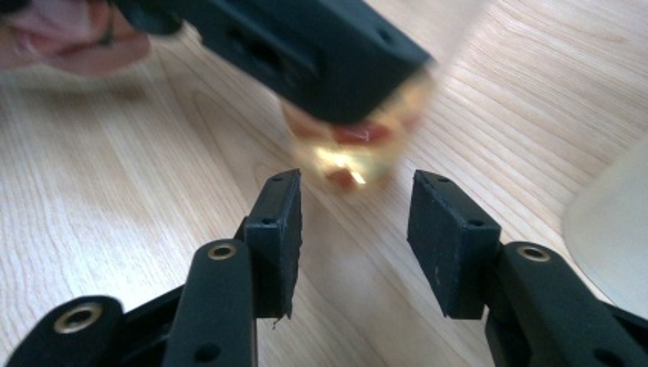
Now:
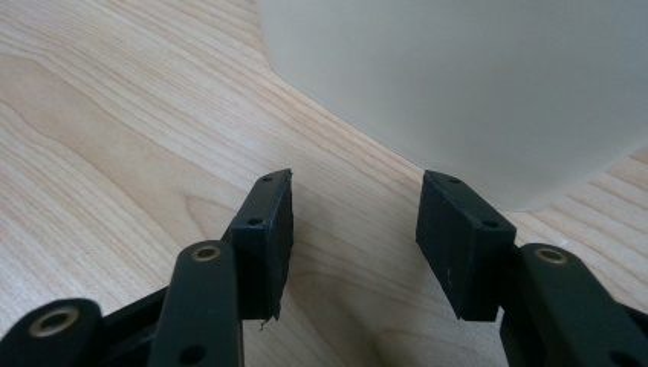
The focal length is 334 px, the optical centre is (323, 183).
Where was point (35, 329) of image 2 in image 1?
on the gripper
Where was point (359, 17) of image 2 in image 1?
out of view
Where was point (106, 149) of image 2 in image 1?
[394, 339]
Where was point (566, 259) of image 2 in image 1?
on the gripper
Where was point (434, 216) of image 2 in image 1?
on the gripper
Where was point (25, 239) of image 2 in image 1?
out of view
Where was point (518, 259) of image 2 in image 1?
on the gripper
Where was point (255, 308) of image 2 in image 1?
on the gripper
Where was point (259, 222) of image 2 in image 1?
on the gripper
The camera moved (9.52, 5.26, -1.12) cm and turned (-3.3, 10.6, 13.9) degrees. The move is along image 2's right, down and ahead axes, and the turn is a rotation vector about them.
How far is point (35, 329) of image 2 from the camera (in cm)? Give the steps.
Same point in image 1: it moves with the camera, so can't triangulate
Estimated depth ≈ 4.9 cm
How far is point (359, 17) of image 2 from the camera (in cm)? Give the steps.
Same point in image 1: out of view, so can't triangulate
Estimated depth ≈ 9.6 cm
